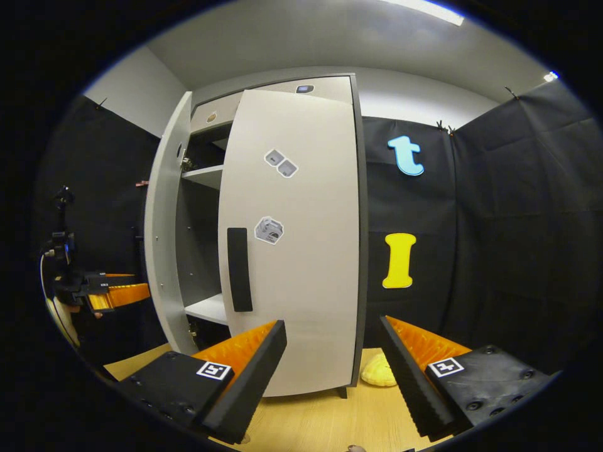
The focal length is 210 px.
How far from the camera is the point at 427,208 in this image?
1.010 m

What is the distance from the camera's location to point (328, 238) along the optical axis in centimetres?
37.8

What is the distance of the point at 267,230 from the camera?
376 millimetres

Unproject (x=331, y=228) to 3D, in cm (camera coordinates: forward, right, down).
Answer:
(37.8, 5.8, 0.6)

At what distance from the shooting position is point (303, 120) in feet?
1.258

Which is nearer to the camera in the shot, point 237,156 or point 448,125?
point 237,156

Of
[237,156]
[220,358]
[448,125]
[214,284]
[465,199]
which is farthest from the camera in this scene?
[448,125]

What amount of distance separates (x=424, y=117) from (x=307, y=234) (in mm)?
1496

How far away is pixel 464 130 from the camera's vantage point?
81.1 cm

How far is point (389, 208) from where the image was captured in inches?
41.52

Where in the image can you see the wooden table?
(326, 420)

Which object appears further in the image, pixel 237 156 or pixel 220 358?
pixel 237 156

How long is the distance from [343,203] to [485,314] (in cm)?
103.4

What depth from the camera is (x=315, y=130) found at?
38.3 cm

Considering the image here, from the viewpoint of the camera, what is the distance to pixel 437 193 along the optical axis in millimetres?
999

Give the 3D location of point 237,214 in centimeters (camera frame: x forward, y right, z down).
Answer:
(37.5, -12.5, -2.6)

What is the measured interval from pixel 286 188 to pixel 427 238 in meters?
0.995

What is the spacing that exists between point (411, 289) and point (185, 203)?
1.208 meters
